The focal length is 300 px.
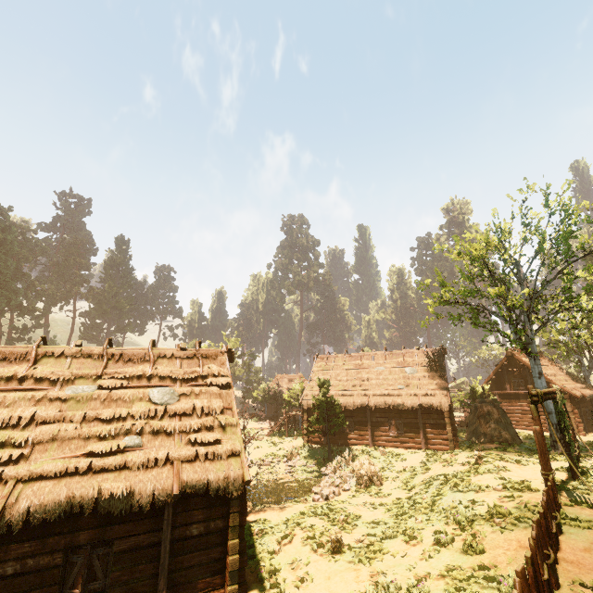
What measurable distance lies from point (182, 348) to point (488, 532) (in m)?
13.1

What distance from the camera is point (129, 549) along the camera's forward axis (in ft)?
27.2

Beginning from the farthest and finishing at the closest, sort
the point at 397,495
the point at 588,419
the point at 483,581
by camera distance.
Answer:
the point at 588,419, the point at 397,495, the point at 483,581

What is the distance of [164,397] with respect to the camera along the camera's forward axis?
11.0 meters

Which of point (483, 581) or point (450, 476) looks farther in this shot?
point (450, 476)

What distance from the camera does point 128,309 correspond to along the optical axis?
67625mm

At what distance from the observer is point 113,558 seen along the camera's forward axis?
8.12m

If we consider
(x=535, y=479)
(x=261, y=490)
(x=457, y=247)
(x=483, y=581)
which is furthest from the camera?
(x=457, y=247)

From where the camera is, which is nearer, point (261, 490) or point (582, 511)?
point (582, 511)

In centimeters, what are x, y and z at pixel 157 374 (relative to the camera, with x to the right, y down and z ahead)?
(-564, 319, 1208)

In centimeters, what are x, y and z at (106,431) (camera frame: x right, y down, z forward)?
(-608, 430, 946)

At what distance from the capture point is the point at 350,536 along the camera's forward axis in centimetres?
1163

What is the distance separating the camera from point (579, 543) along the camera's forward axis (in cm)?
798

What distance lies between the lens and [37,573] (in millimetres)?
7488

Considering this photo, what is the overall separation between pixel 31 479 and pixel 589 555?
14.7 metres

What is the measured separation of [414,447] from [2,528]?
23.3 m

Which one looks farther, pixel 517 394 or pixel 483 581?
pixel 517 394

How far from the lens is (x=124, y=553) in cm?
825

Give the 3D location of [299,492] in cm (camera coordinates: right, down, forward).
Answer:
(21, 1245, 1884)

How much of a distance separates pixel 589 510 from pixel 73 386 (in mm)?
17752

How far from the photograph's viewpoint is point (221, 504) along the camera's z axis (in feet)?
31.2

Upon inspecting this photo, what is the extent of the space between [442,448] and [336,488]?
9657 millimetres

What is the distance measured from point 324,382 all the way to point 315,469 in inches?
251
